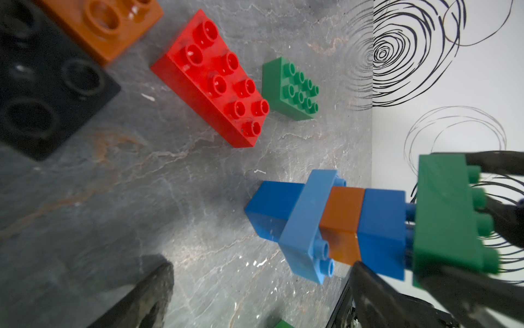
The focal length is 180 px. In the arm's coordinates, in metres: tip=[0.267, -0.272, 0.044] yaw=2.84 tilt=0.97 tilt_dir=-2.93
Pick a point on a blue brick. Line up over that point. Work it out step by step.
Blue brick: pixel (381, 233)
Where the gripper would land: (214, 247)
Gap right in the image ≈ 0.031 m
Gap up in the image ≈ 0.020 m
Image right, in the arm's axes = (cos(yaw), sin(yaw)) = (cos(2.84), sin(2.84)) = (-0.955, 0.297)
Image up, in the arm's axes = (-sin(yaw), cos(yaw)) = (-0.297, -0.955)
Move = gap right · image right + gap up · image up = 0.031 · (-0.955, 0.297) + 0.020 · (-0.297, -0.955) = (-0.036, -0.010) m
Goal = tip + move = (0.267, -0.272) + (-0.036, -0.010) = (0.231, -0.282) m
Distance to move = √((-0.036)² + (-0.010)²) = 0.037 m
Lined up before moving (within 0.02 m)? 0.037 ≥ 0.02, so no
